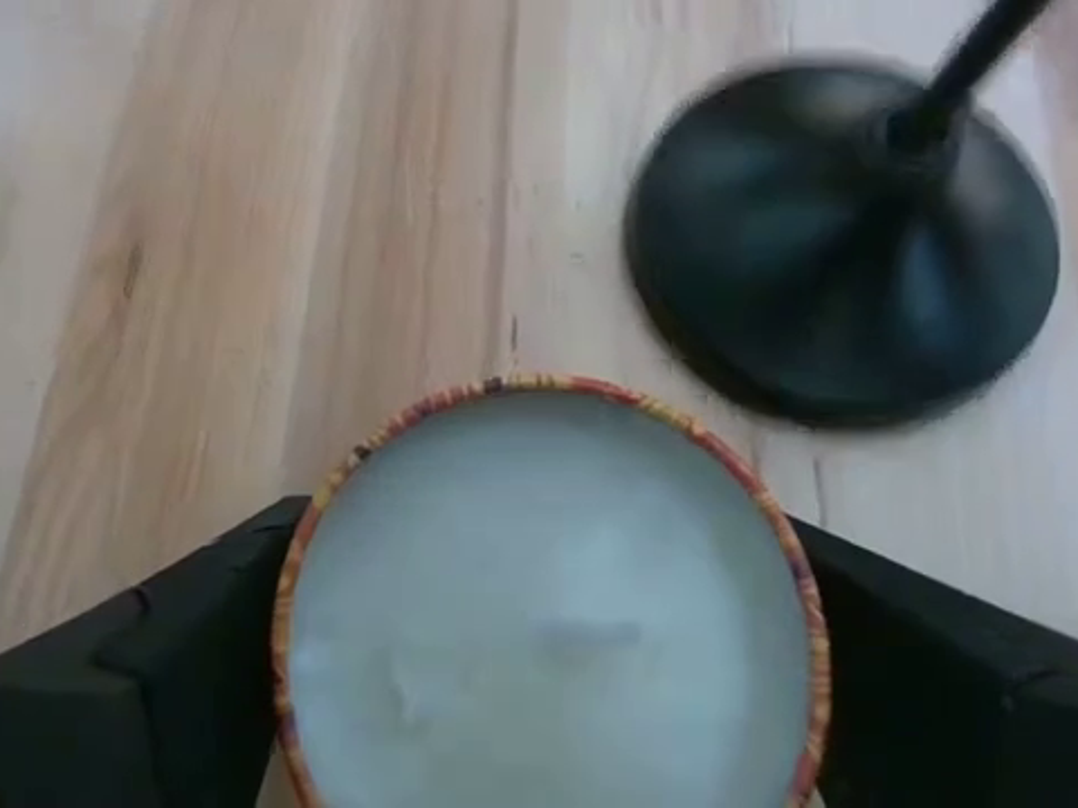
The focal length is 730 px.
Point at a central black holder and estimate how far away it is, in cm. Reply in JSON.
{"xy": [843, 239], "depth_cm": 10.9}
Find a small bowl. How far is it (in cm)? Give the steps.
Pixel: (553, 649)
Edge pixels: (279, 591), (816, 591)
Span in pixels = 816 − 279 = 537 px
Physical span ≈ 5.7 cm
Distance = focal length × physical span / span in pixels = 730 × 5.7 / 537 = 7.7 cm
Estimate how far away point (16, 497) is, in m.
0.121
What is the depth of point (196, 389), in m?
0.125
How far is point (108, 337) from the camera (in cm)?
12.9
